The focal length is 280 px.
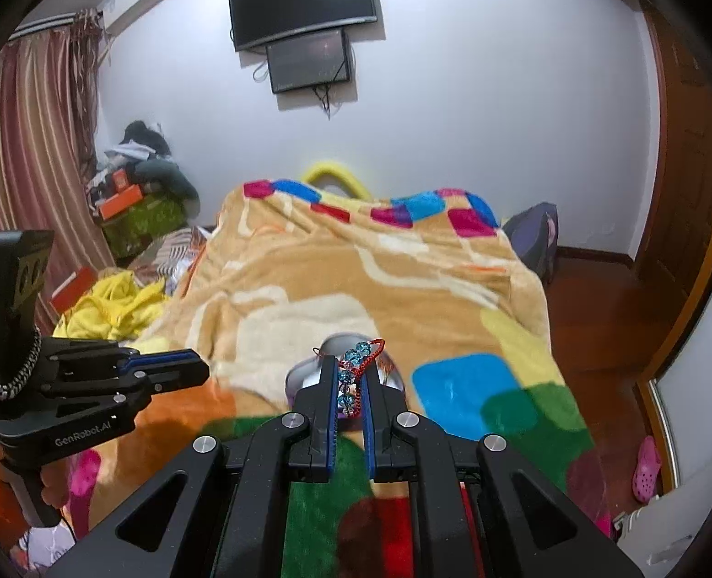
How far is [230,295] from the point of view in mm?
393

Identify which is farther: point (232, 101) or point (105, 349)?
point (232, 101)

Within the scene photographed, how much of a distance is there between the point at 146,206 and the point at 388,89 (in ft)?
4.835

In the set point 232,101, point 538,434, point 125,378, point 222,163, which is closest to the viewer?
point 125,378

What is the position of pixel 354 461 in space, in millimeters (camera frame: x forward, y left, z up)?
(188, 0, -132)

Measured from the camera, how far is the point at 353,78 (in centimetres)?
108.3

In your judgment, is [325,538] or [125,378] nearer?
[125,378]

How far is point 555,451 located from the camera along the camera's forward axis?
0.170m

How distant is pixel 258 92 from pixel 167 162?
71.5 centimetres

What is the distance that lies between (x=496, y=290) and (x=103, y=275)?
4.365ft

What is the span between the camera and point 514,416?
208 mm

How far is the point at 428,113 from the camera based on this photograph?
3.726ft

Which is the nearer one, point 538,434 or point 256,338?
point 538,434

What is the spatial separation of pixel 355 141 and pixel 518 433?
1399 mm

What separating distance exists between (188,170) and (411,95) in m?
1.391

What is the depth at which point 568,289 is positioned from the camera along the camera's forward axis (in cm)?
120.1

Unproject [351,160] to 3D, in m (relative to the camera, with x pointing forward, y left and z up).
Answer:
(1.350, 0.020, 0.659)

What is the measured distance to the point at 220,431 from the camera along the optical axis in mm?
211

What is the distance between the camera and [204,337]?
31.7cm

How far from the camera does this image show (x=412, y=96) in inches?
43.16

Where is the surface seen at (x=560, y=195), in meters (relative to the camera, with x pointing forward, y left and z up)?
(1.213, -1.151, 0.530)

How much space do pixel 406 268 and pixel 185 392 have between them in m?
0.332

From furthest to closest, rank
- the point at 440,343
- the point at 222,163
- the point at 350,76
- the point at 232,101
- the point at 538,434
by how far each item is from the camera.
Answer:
the point at 222,163, the point at 232,101, the point at 350,76, the point at 440,343, the point at 538,434
